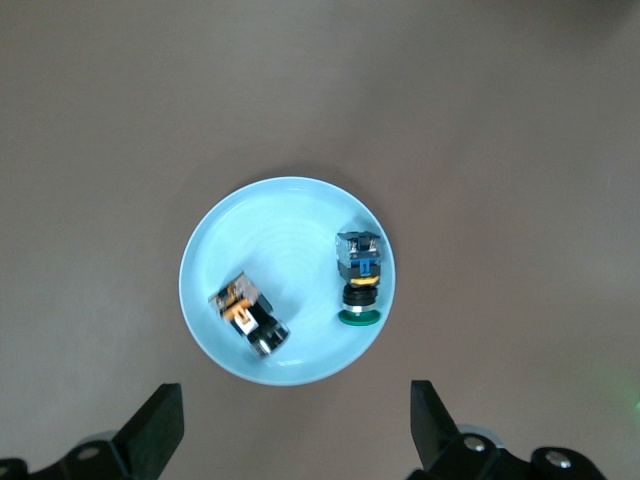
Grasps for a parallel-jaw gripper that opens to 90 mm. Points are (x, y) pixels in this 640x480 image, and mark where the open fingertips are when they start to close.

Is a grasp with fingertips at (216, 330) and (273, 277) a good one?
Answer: Yes

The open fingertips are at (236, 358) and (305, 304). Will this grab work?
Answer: Yes

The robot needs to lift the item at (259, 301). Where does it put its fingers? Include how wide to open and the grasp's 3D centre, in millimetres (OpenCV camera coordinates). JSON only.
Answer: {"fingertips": [[227, 329], [274, 289]], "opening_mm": 54, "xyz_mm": [-62, 56, 336]}

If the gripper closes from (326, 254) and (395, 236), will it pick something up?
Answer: Yes

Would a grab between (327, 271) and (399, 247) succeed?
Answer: Yes

